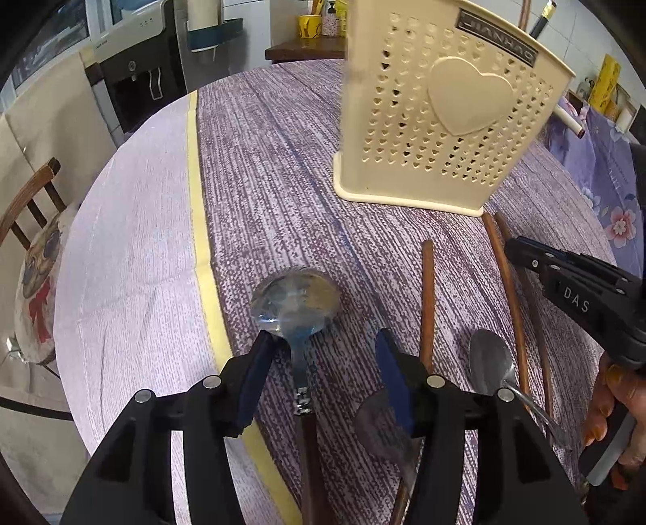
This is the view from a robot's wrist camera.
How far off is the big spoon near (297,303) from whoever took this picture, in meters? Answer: Approx. 0.12 meters
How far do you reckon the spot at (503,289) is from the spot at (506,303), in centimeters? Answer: Approx. 1 centimeter
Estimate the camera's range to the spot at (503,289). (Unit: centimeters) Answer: Approx. 15 centimeters
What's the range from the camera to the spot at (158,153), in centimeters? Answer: Approx. 20 centimeters
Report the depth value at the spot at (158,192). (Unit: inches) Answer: Approx. 7 inches
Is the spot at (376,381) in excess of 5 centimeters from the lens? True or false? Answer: True
